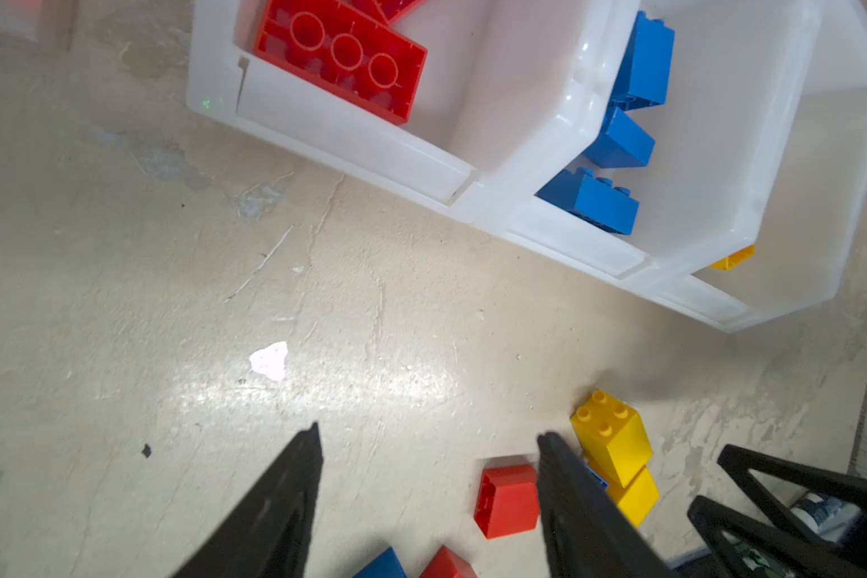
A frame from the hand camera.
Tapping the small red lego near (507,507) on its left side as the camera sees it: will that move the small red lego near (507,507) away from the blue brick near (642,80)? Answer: no
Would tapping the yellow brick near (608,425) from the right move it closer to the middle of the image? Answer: yes
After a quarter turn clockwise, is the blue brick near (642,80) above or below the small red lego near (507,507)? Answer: below
